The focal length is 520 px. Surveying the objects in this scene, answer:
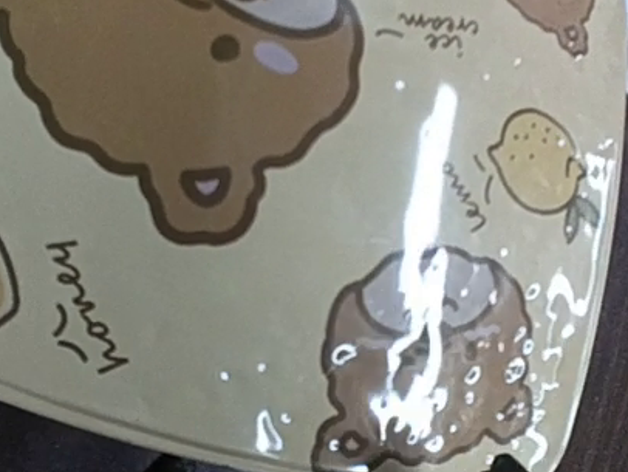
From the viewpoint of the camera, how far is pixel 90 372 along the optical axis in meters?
0.084

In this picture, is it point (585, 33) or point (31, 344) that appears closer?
point (31, 344)

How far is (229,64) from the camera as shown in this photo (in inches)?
3.77

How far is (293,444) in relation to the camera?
9.7cm

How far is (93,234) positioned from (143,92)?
0.089ft

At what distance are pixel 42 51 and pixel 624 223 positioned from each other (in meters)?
0.252

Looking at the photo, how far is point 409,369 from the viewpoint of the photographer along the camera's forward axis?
0.350 feet

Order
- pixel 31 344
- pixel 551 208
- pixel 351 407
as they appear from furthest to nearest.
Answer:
pixel 551 208 → pixel 351 407 → pixel 31 344

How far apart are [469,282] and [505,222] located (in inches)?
0.70

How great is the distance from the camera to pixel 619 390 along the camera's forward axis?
228mm

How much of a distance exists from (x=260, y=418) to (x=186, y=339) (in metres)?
0.021

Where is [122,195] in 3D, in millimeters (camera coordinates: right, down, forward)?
(-34, -7, 88)

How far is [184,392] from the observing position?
9.0 cm

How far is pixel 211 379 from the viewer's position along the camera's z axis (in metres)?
0.092

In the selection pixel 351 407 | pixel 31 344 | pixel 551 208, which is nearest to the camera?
pixel 31 344

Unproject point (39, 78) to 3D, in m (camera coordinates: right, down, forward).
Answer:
(-0.050, -0.028, 0.082)

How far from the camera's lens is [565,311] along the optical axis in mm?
122

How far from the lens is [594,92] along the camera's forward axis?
5.20 inches

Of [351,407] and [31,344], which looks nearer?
[31,344]

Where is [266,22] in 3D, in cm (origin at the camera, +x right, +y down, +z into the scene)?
(-1.0, -4.3, 9.9)

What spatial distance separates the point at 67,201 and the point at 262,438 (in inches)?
2.23

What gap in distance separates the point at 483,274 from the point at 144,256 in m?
0.073

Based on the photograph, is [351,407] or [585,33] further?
[585,33]
